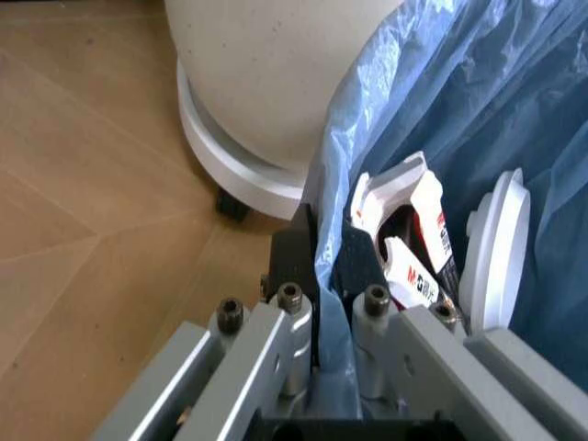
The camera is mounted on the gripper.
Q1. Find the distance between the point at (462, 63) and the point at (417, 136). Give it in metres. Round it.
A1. 0.04 metres

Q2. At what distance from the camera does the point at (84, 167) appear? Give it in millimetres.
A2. 486 millimetres

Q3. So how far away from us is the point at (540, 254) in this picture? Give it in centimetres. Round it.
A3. 20 centimetres

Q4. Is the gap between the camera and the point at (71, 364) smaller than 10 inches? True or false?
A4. False

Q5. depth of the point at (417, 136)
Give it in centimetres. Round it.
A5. 19 centimetres

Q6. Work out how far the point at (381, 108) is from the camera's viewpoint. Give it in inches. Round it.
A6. 5 inches

